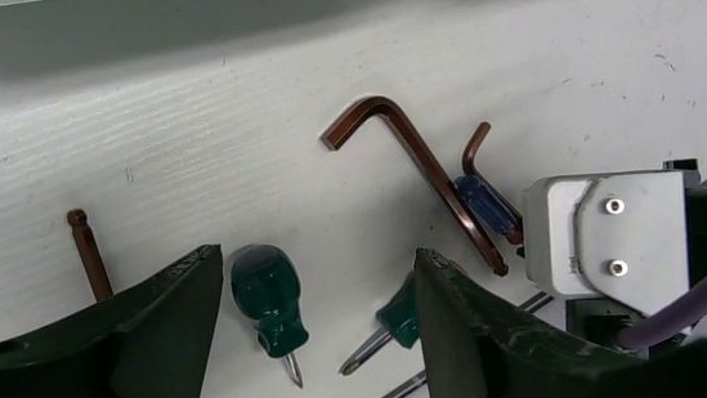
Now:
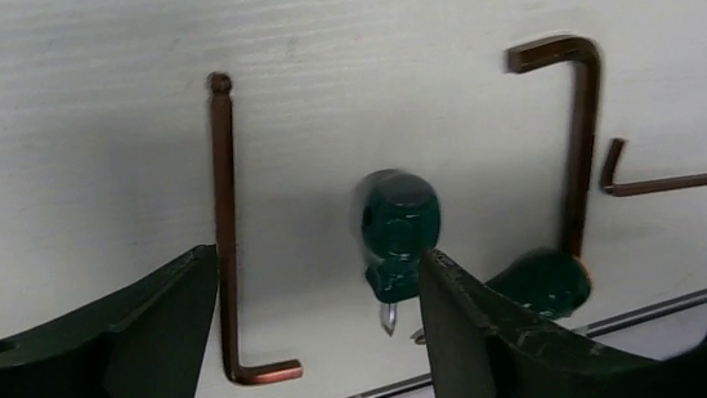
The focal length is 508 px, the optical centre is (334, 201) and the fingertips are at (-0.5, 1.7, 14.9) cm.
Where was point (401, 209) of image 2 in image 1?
[257, 274]
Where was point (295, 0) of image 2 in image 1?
[120, 139]
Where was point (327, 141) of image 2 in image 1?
[184, 238]
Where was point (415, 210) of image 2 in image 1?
[269, 271]
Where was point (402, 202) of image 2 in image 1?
[256, 269]
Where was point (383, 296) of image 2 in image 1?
[274, 353]
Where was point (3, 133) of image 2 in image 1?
out of view
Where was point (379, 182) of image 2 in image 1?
[236, 259]
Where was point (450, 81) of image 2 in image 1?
[272, 164]
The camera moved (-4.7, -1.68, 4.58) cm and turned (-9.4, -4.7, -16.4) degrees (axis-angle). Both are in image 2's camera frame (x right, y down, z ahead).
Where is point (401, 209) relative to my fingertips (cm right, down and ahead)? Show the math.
Same point in image 1: (257, 274)
Lens distortion: small
Without the rotation = (257, 274) rotated by (9.4, 4.7, 16.4) degrees = (294, 173)
Disparity in x = 294 - 401 = -107 px
Pixels from centre = 294 - 334 = -40 px
Depth = (focal length × move right - pixels from centre × move ahead) / disparity = (508 × (-4.7) - (-40) × 4.58) / (-107) = (-2387.6 - (-183.2)) / (-107) = -2204.4 / (-107) = 20.6 cm
Right of the camera = (x - centre x) × depth / focal length = (401 - 334) × 20.6 / 508 = 2.7 cm
Down from the camera = (y - centre y) × depth / focal length = (209 - 201) × 20.6 / 508 = 0.3 cm
From the fingertips = (right, down, depth) - fingertips = (2.7, 0.3, 20.6) - (-0.5, 1.7, 14.9) = (3.2, -1.4, 5.7) cm
Would the fingertips close on that exact spot? no
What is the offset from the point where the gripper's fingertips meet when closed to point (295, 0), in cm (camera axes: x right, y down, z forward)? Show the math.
Same point in image 1: (120, 139)
Lens distortion: small
Without the rotation = (120, 139) rotated by (9.4, 4.7, 16.4) degrees = (197, 2)
Disparity in x = 197 - 295 = -98 px
Pixels from centre = 197 - 334 = -137 px
Depth = (focal length × move right - pixels from centre × move ahead) / disparity = (508 × (-4.7) - (-137) × 4.58) / (-98) = (-2387.6 - (-627.46)) / (-98) = -1760.14 / (-98) = 18.0 cm
Right of the camera = (x - centre x) × depth / focal length = (295 - 334) × 18.0 / 508 = -1.4 cm
Down from the camera = (y - centre y) × depth / focal length = (0 - 201) × 18.0 / 508 = -7.1 cm
From the fingertips = (right, down, depth) - fingertips = (-1.4, -7.1, 18.0) - (-0.5, 1.7, 14.9) = (-0.9, -8.8, 3.1) cm
Would the fingertips close on that exact spot? no
